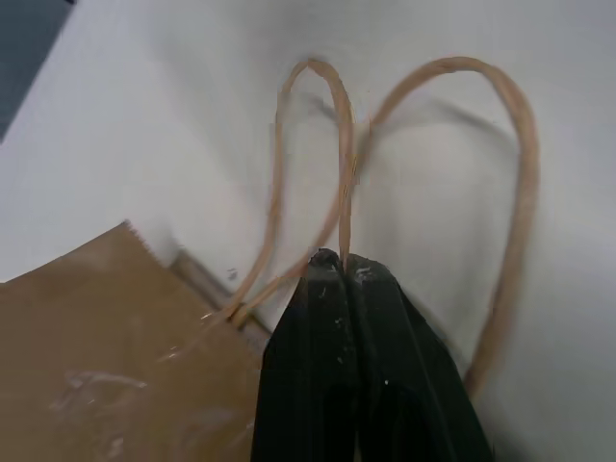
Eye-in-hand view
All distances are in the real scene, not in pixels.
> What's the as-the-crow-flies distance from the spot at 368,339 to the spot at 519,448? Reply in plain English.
The actual distance between the spot at 368,339 and the spot at 519,448 is close to 4.4 cm.
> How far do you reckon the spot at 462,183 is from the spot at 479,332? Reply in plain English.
A string stretched from the spot at 462,183 to the spot at 479,332 would measure 3.7 cm.
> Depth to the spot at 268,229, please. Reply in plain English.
From the viewpoint of this photo, the spot at 268,229 is 13.3 cm away.
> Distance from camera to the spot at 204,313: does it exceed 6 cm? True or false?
true
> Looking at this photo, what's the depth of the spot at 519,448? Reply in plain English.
The range from the camera to the spot at 519,448 is 7.7 cm.
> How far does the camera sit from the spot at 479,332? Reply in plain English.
The range from the camera to the spot at 479,332 is 8.5 cm.
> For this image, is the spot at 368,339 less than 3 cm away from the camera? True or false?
false
